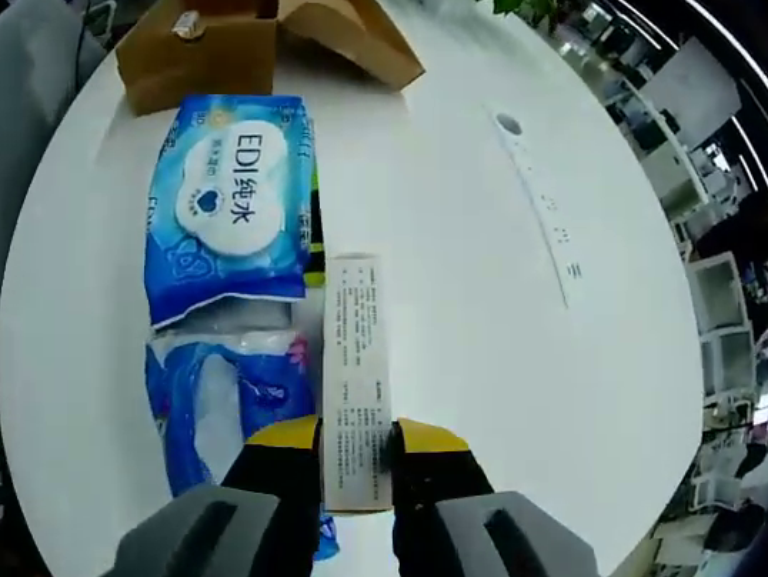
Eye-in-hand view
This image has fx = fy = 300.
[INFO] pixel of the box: (241,33)
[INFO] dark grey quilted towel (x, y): no dark grey quilted towel visible
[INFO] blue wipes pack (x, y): (233,217)
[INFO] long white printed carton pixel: (354,374)
